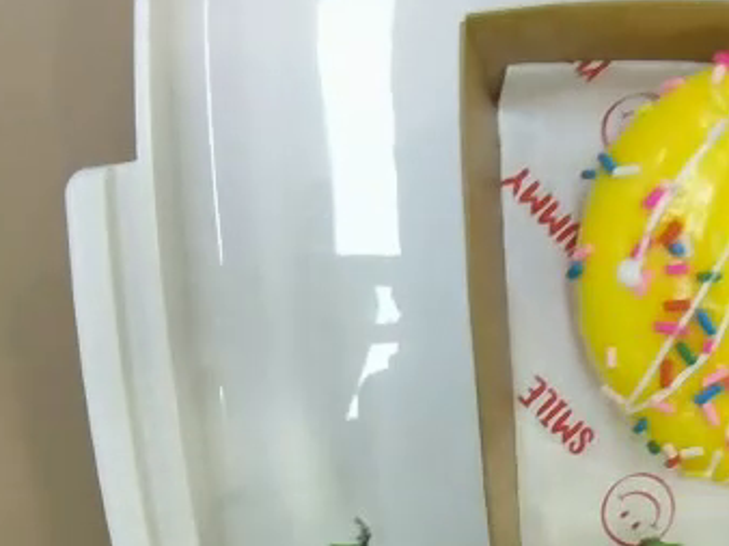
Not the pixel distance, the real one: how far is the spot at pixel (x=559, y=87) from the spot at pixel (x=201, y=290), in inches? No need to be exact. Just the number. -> 3
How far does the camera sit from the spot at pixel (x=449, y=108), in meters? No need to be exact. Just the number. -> 0.17
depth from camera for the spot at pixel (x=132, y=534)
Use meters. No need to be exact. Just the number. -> 0.15
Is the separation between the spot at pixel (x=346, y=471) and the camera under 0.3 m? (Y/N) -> Y.
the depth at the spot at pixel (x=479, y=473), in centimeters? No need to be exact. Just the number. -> 17
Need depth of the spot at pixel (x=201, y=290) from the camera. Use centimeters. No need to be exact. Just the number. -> 17
